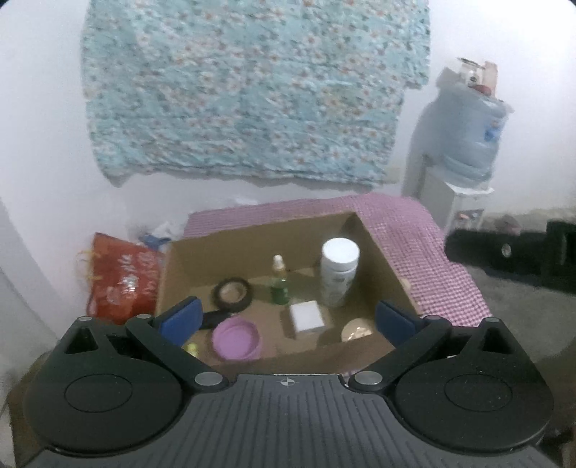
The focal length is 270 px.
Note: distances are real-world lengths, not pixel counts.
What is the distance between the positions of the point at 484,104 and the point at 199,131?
1.05 metres

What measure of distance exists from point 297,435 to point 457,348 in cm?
6.6

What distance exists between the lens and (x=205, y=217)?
61.6cm

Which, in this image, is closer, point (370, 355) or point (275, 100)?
point (370, 355)

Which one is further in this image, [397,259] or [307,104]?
[307,104]

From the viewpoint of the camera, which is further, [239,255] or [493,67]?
[493,67]

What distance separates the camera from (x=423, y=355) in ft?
0.22

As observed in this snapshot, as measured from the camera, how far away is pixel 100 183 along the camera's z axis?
87.3cm

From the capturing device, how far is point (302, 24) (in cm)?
69.6

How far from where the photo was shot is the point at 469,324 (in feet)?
1.18

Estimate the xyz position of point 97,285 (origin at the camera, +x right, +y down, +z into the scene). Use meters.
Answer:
(-0.562, 0.142, 0.631)

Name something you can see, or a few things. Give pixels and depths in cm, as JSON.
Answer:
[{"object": "tall white jar", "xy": [338, 274], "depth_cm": 34.9}, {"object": "black tape roll", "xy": [233, 293], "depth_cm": 42.9}, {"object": "floral cloth", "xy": [252, 90], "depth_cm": 83.0}, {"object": "small green bottle", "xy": [279, 284], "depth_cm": 38.3}, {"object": "purple checked cloth", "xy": [414, 245], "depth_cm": 50.9}, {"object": "open cardboard box", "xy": [252, 245], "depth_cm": 42.2}]

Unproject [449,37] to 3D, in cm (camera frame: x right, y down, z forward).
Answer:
(63.6, -79.5, 71.8)

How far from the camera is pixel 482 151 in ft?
2.61

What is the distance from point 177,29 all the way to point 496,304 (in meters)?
1.60

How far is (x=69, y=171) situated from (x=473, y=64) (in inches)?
60.37

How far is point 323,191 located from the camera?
1.13 meters

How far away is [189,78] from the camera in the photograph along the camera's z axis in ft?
2.52
